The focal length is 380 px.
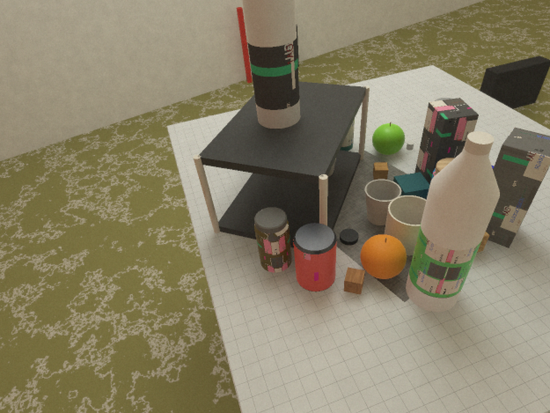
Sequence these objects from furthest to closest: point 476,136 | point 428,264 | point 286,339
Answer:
point 286,339 → point 428,264 → point 476,136

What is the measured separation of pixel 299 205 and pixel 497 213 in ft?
1.282

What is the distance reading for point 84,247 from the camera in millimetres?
2016

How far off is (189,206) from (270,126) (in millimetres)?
290

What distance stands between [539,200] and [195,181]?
79.8cm

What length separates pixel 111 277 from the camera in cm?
184.0

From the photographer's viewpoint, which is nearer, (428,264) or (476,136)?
(476,136)

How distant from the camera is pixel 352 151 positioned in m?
0.988

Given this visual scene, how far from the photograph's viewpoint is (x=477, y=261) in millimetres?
702

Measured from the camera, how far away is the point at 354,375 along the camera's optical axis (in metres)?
0.561

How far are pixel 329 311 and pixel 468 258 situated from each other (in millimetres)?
242

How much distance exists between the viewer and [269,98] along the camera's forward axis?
2.359ft

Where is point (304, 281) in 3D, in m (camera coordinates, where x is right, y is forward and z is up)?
(0.054, 0.670, -0.134)

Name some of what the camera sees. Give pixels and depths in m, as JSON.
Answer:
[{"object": "cup", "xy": [383, 194], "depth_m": 0.810}, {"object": "jar", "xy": [273, 239], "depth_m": 0.660}, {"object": "box", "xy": [444, 133], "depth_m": 0.737}, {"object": "block", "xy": [354, 280], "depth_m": 0.657}]

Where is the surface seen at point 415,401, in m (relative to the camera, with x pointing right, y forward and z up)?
(0.202, 0.524, -0.280)

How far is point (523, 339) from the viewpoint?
578 millimetres

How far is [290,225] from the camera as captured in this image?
79.8cm
